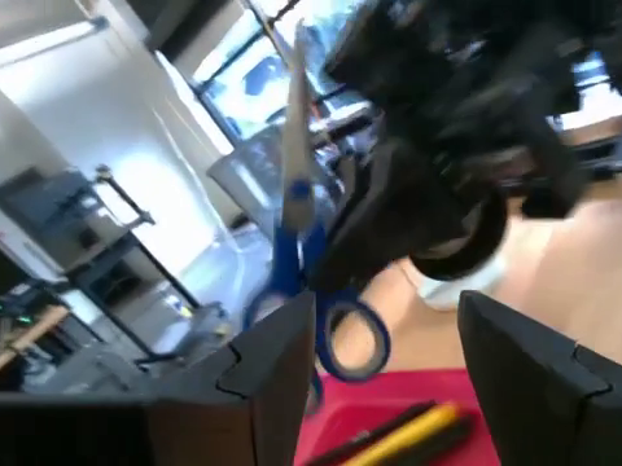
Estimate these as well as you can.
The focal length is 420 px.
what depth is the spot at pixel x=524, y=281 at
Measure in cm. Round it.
42
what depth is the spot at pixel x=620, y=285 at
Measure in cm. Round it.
34
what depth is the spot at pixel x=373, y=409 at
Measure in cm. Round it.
39
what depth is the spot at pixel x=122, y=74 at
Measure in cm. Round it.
397
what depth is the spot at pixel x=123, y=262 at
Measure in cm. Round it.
319
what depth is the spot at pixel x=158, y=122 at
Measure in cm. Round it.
413
